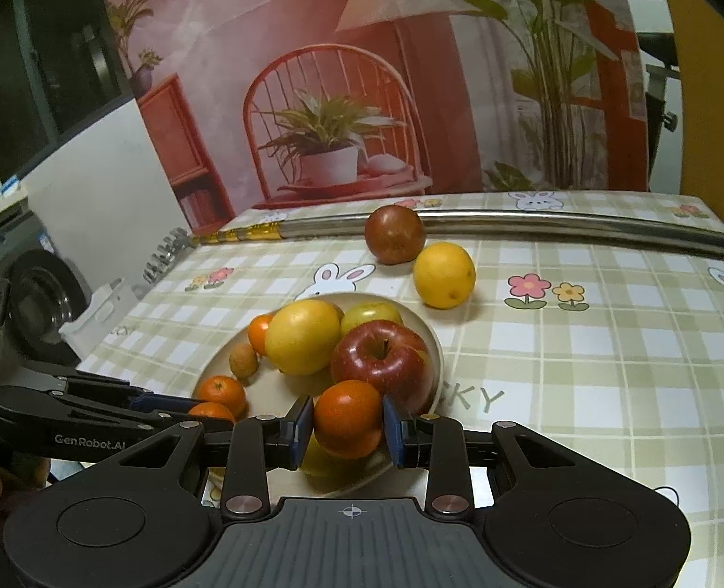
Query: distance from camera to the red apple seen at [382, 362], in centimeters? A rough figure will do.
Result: Approx. 19 cm
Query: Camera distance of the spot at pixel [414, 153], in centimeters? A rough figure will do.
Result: Approx. 70 cm
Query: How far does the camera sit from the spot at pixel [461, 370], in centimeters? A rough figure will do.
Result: Approx. 24 cm
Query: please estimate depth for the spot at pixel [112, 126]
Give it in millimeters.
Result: Approx. 1026 mm
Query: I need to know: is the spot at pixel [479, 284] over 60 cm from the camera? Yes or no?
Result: No
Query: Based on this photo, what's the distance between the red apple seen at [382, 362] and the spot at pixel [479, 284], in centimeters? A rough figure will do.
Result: Approx. 17 cm
